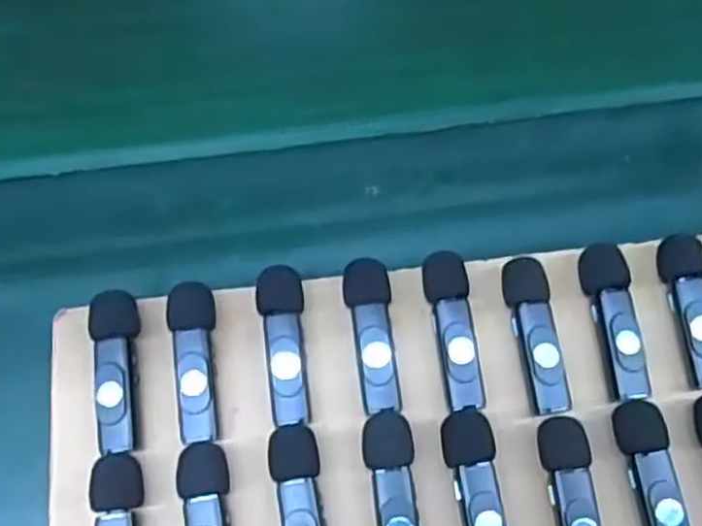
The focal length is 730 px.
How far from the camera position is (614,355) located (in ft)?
0.967

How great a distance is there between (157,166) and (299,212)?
79 mm

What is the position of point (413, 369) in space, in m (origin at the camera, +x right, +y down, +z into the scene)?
(0.026, 0.045, 0.307)

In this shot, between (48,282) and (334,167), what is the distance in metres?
0.138

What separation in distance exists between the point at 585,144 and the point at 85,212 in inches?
9.39

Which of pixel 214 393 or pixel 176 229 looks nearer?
pixel 214 393

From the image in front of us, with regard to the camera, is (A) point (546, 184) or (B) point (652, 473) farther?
(A) point (546, 184)

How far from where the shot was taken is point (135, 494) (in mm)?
277

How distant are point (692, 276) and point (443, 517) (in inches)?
5.74

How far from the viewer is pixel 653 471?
0.279m

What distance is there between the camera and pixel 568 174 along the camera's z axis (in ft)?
1.131

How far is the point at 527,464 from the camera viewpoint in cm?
29.3

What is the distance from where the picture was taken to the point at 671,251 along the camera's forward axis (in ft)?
1.030

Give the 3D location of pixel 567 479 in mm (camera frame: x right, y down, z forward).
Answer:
(82, 82, 278)

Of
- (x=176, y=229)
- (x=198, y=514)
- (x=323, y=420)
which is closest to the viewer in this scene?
(x=198, y=514)

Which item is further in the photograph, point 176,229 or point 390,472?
point 176,229

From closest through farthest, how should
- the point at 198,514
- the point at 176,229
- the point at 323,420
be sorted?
1. the point at 198,514
2. the point at 323,420
3. the point at 176,229

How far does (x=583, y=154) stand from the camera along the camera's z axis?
35.1 cm

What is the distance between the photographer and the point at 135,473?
0.919ft

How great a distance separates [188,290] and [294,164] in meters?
0.087

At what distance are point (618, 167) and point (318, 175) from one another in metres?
0.141

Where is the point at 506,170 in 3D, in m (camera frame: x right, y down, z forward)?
(0.074, -0.044, 0.346)

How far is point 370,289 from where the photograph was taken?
0.306 m
